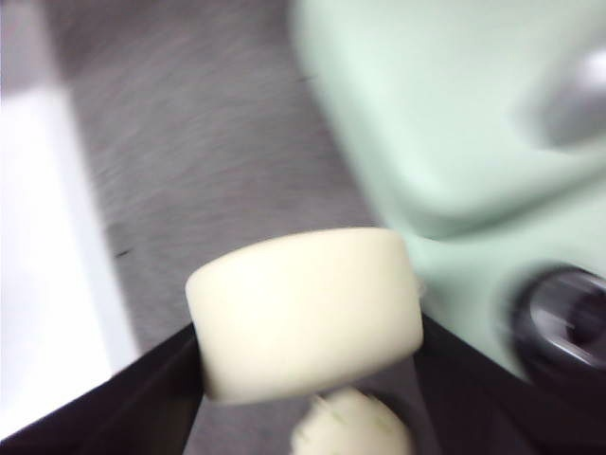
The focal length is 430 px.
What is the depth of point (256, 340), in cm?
8.9
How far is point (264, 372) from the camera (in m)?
0.09
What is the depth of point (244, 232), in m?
0.25
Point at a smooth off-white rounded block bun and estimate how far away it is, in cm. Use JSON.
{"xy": [301, 313], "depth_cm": 8.8}
